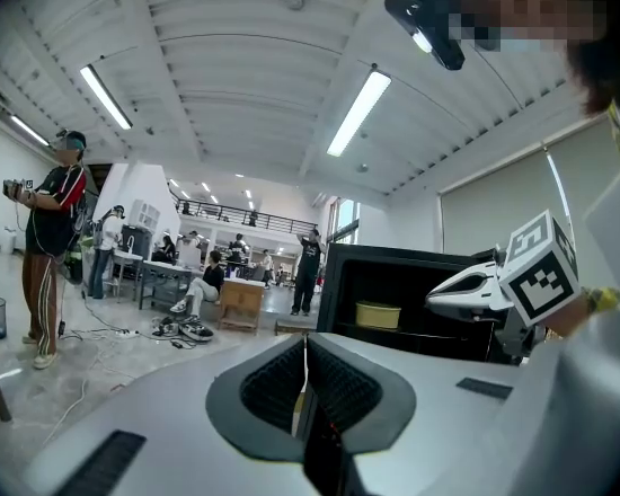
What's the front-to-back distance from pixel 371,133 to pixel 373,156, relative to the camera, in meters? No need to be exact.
0.4
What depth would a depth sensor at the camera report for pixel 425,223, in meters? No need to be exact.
2.5
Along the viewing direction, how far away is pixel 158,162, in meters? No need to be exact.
2.5
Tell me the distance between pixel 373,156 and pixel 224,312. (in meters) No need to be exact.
3.5
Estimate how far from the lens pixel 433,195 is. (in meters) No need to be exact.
2.4
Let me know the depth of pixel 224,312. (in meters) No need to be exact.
2.5
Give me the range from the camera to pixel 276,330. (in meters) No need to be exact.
2.5
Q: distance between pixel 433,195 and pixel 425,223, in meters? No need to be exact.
0.5
